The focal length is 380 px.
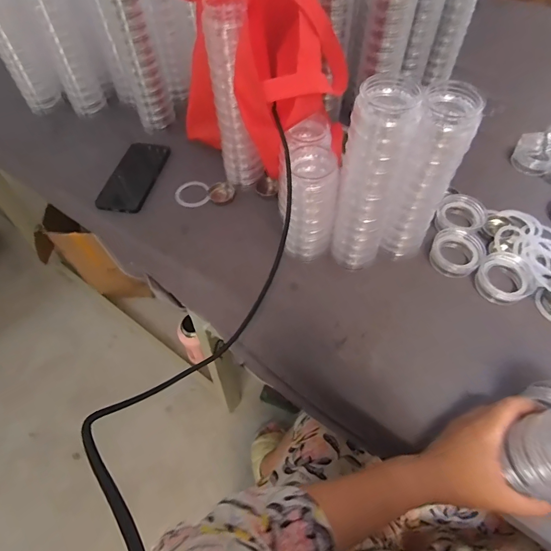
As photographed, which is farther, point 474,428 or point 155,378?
point 155,378

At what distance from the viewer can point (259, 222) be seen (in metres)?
0.610

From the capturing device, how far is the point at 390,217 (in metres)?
0.506

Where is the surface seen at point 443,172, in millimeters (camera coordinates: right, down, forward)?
(195, -120, 447)

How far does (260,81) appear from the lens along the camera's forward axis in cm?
41.5

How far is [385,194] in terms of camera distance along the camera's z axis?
1.506 ft

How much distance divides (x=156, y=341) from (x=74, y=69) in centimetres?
80.0

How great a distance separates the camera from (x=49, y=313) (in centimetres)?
132.8

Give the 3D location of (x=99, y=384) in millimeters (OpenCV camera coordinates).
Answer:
(-544, 336, 1189)

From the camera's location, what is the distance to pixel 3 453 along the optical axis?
42.08 inches

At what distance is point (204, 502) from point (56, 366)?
62.5cm

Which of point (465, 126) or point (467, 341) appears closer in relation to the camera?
point (465, 126)

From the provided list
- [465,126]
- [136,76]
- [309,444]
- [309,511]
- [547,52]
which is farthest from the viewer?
[547,52]

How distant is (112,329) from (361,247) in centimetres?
100.4

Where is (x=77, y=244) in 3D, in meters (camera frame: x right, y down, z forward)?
(-0.561, -0.089, 1.074)

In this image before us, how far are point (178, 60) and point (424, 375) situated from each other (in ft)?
2.374

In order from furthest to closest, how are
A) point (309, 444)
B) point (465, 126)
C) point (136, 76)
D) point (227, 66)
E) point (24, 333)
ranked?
1. point (24, 333)
2. point (136, 76)
3. point (309, 444)
4. point (227, 66)
5. point (465, 126)

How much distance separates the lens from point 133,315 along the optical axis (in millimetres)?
1261

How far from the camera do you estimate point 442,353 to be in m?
0.497

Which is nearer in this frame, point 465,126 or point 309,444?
point 465,126

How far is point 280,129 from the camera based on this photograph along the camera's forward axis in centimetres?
43.0

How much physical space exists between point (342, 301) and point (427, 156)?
0.220 metres

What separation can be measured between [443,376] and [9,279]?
1541 mm
